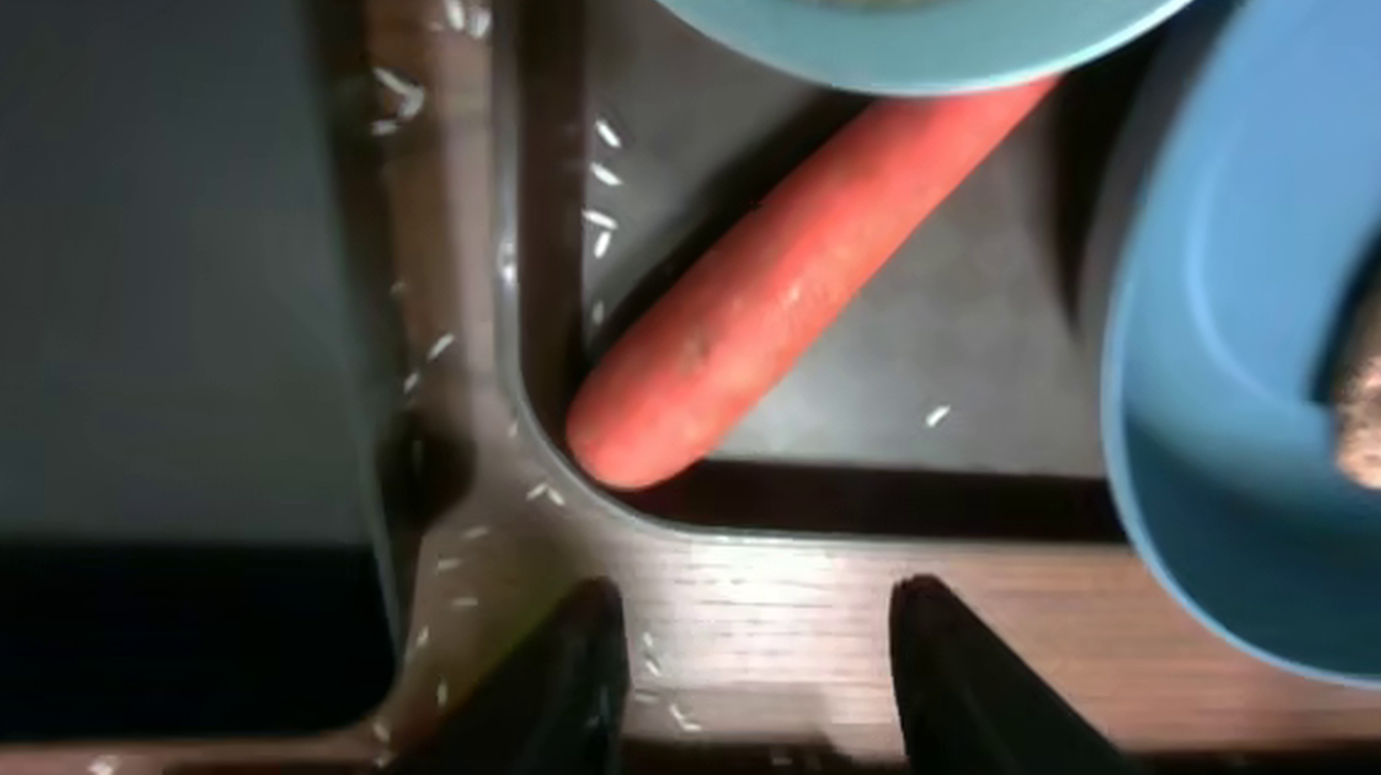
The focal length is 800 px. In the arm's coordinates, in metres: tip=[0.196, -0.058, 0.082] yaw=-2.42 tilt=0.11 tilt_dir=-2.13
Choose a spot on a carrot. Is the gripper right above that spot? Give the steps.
Carrot: pixel (707, 353)
Spot straight below the gripper: (718, 368)
Offset right in the picture ~ -0.002 m
Offset up in the picture ~ 0.004 m
Picture right, in the arm's axes = (cos(yaw), sin(yaw)) = (cos(-2.42), sin(-2.42)) = (-0.751, -0.661)
Picture up, in the arm's axes = (-sin(yaw), cos(yaw)) = (0.661, -0.751)
Move = offset right * picture right + offset up * picture up = -0.002 * (-0.751, -0.661) + 0.004 * (0.661, -0.751) = (0.004, -0.002) m
Goal = tip + move = (0.196, -0.058) + (0.004, -0.002) = (0.200, -0.060) m
Distance to move = sqrt(0.004**2 + (-0.002)**2) = 0.004 m
Lined up (within 0.02 m)? 0.004 < 0.02, so yes
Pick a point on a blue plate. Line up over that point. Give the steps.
Blue plate: pixel (1347, 89)
Spot straight below the gripper: (718, 368)
Offset right in the picture ~ 0.131 m
Offset up in the picture ~ 0.049 m
Picture right, in the arm's axes = (cos(yaw), sin(yaw)) = (cos(-2.42), sin(-2.42)) = (-0.751, -0.661)
Picture up, in the arm's axes = (-sin(yaw), cos(yaw)) = (0.661, -0.751)
Move = offset right * picture right + offset up * picture up = 0.131 * (-0.751, -0.661) + 0.049 * (0.661, -0.751) = (-0.066, -0.123) m
Goal = tip + move = (0.196, -0.058) + (-0.066, -0.123) = (0.130, -0.181) m
Distance to move = sqrt((-0.066)**2 + (-0.123)**2) = 0.140 m
Lined up to begin with (within 0.02 m)? 0.140 >= 0.02, so no
